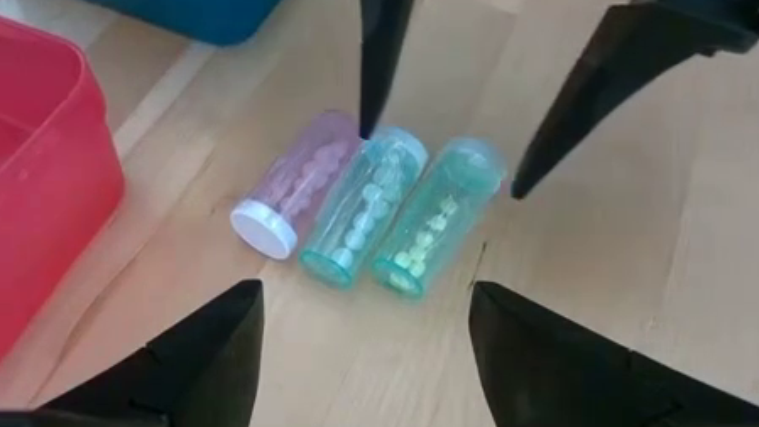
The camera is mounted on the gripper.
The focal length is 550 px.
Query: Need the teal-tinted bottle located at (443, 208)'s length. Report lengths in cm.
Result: 7 cm
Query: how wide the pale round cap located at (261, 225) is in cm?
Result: 3 cm
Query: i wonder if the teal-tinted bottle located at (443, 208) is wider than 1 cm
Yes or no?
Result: Yes
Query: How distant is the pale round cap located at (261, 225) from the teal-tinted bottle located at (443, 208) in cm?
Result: 7 cm
